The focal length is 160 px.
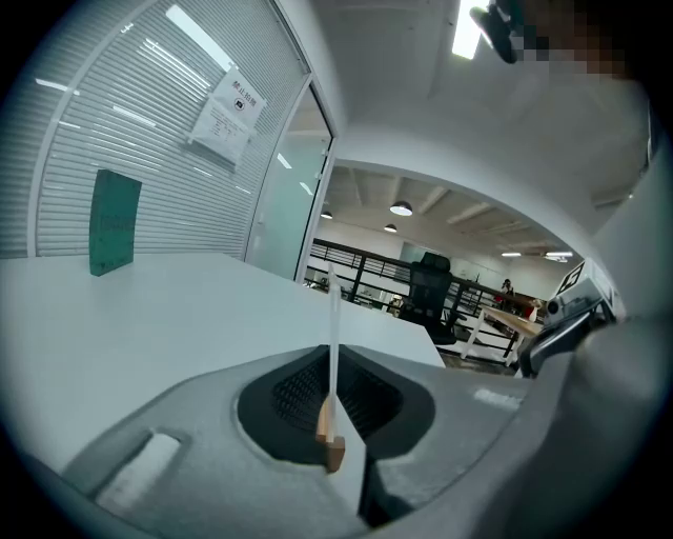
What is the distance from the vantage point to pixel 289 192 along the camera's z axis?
1.390 metres

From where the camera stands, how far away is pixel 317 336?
0.309 m

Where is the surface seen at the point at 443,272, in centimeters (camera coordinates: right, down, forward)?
(121.9, 5.0, 158.5)

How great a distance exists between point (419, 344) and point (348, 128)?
2679 mm

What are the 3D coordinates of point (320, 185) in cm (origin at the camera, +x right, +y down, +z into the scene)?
(-18.4, -103.3, 186.5)

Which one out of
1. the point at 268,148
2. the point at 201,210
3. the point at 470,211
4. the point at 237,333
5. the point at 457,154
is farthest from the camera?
the point at 470,211

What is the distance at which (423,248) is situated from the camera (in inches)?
159.42

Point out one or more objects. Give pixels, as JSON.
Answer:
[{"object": "card", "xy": [332, 315]}, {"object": "holder", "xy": [330, 451]}]

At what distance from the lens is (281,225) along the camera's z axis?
1.444m

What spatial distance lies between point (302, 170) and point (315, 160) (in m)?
0.336

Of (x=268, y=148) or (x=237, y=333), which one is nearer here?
(x=237, y=333)

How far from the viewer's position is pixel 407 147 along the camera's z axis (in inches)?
67.35

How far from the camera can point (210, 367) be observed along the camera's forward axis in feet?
0.501

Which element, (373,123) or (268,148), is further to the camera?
(373,123)

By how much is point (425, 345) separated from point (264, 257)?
1341 millimetres

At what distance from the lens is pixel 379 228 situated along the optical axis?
13.406 ft

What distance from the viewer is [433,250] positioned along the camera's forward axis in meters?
3.991

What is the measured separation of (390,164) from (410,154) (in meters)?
0.329
